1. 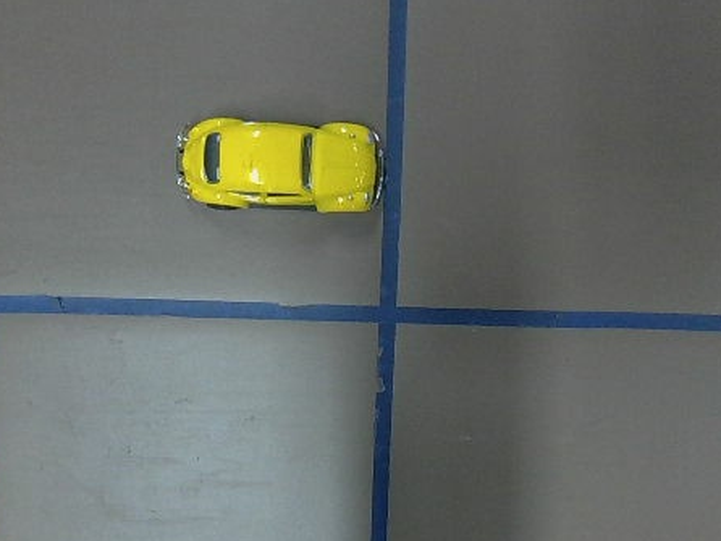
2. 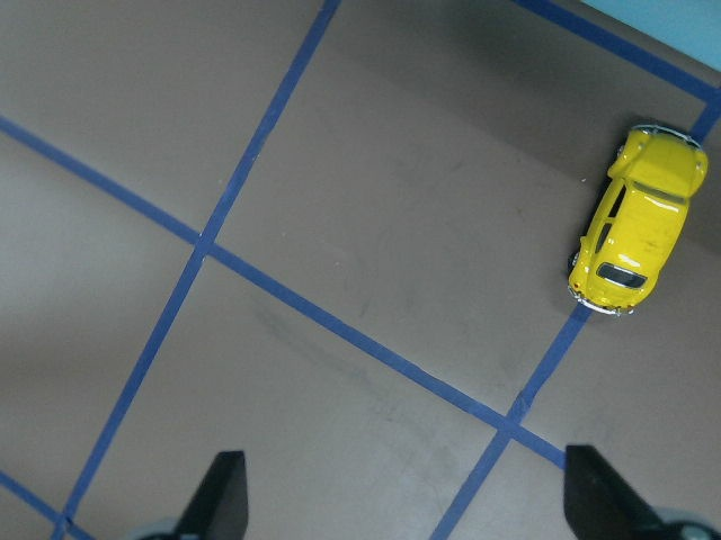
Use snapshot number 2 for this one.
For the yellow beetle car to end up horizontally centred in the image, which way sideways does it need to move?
Left.
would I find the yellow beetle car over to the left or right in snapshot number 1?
Left.
